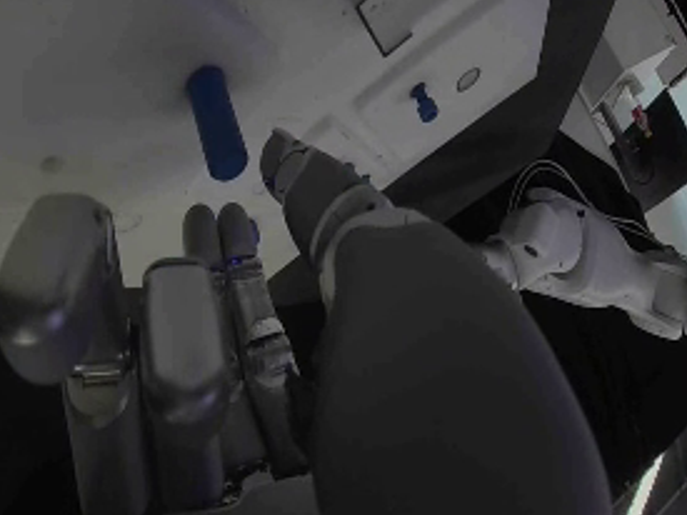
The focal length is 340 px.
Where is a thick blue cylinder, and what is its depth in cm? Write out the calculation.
Pixel: (206, 88)
Endpoints: (201, 67), (232, 178)
Span in pixels = √((232 - 201)² + (178 - 67)²) = 115 px
Real span ≈ 4.2 cm
Depth = focal length × real span / span in pixels = 340 × 4.2 / 115 = 12.4 cm
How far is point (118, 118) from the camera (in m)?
0.12
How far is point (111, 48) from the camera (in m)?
0.09
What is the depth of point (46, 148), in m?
0.10
